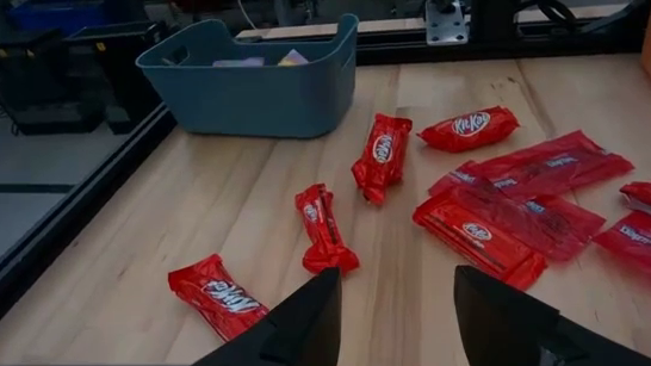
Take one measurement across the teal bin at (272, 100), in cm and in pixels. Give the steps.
Real size ≈ 19.5 cm
Edges: (151, 83), (354, 75)
Size in pixels = √((354 − 151)² + (83 − 75)²) = 203 px
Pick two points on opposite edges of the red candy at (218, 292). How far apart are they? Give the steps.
Real size ≈ 2.6 cm
Edges: (199, 311), (232, 280)
Size in pixels = √((232 − 199)² + (311 − 280)²) = 45 px
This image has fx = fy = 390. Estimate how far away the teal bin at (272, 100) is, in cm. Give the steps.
Distance = focal length × real size ÷ size in pixels = 390 × 19.5 ÷ 203 = 37.5 cm
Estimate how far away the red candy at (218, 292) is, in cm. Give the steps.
Distance = focal length × real size ÷ size in pixels = 390 × 2.6 ÷ 45 = 22.5 cm
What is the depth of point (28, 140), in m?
2.291
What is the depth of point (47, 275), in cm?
28.0
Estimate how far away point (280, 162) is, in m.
0.355
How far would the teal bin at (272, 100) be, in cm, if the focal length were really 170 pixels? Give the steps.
Distance = focal length × real size ÷ size in pixels = 170 × 19.5 ÷ 203 = 16.3 cm
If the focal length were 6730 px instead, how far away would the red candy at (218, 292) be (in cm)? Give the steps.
Distance = focal length × real size ÷ size in pixels = 6730 × 2.6 ÷ 45 = 388.8 cm
